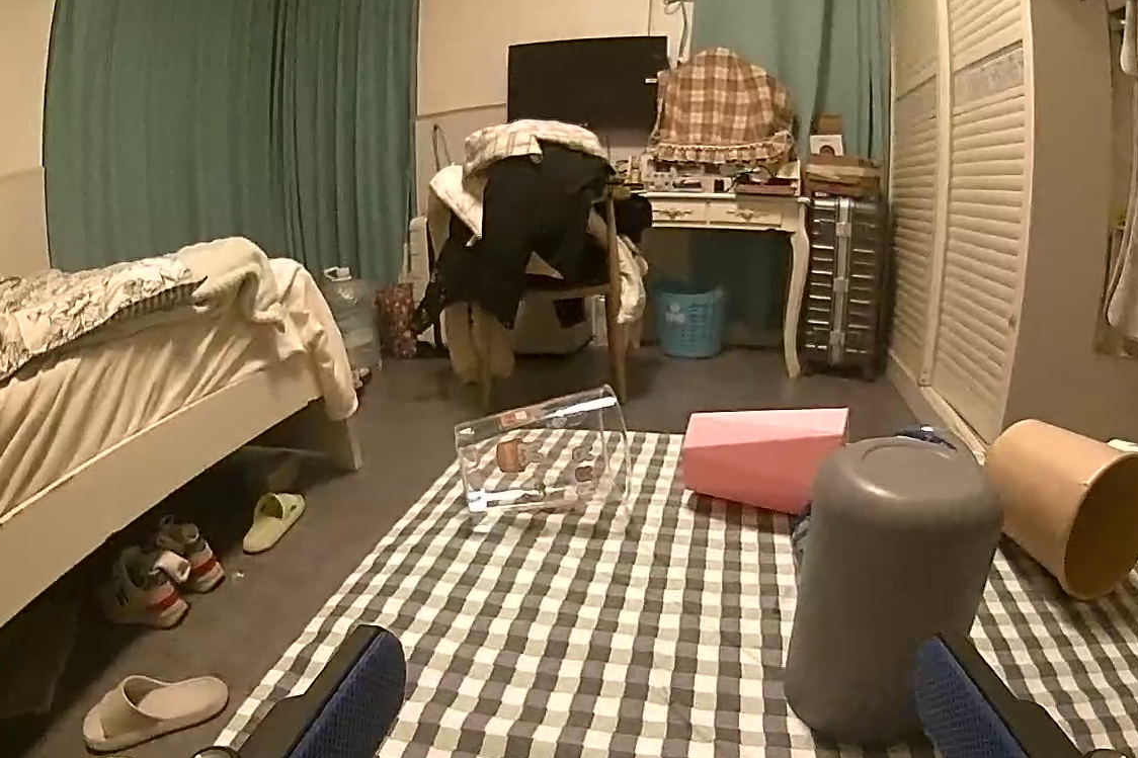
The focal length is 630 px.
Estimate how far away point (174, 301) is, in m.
0.876
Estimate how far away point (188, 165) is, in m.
2.169
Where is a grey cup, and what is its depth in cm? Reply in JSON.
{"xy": [890, 589], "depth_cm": 18.5}
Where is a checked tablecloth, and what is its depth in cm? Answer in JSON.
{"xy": [598, 674], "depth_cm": 24.6}
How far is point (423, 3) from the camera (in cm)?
241.9
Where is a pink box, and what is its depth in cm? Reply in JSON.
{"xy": [761, 457], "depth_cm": 35.5}
